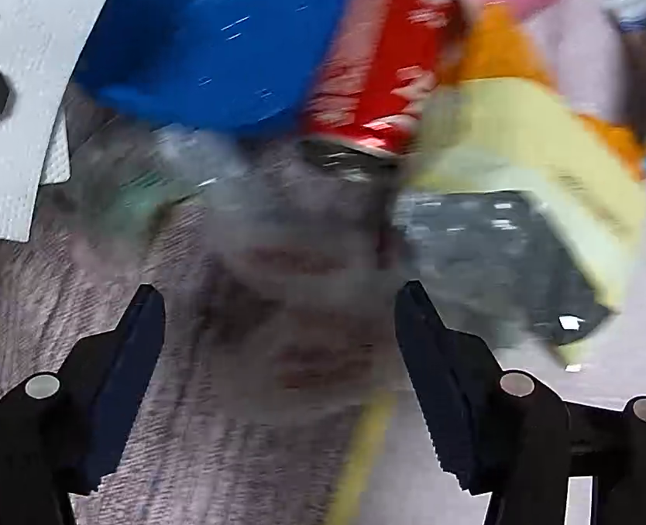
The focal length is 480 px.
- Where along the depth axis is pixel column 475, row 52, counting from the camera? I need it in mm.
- 136mm.
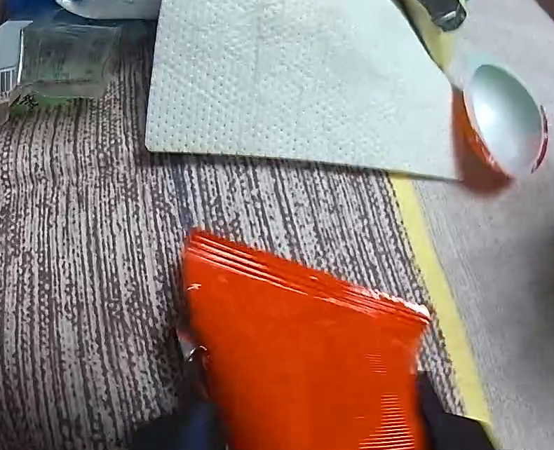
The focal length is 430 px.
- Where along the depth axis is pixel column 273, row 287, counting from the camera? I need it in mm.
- 110mm.
